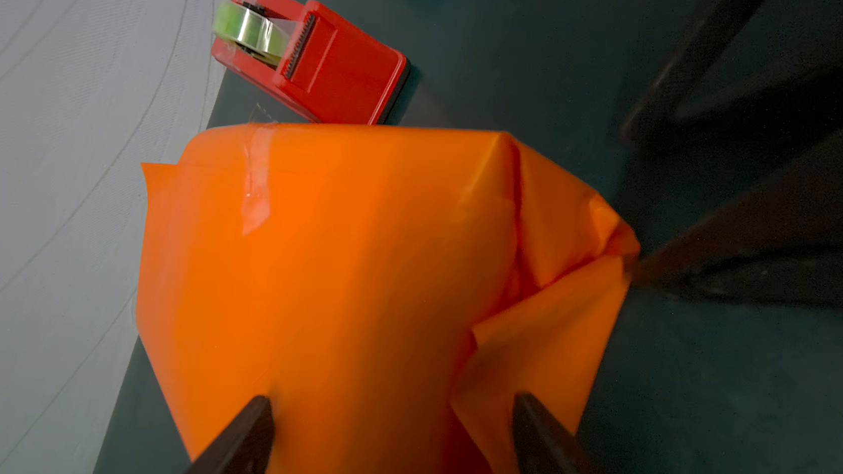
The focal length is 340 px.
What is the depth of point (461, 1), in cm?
18.4
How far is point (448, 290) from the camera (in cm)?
8.0
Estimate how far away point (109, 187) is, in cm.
40.3
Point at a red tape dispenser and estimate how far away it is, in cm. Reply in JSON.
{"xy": [328, 59], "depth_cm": 17.7}
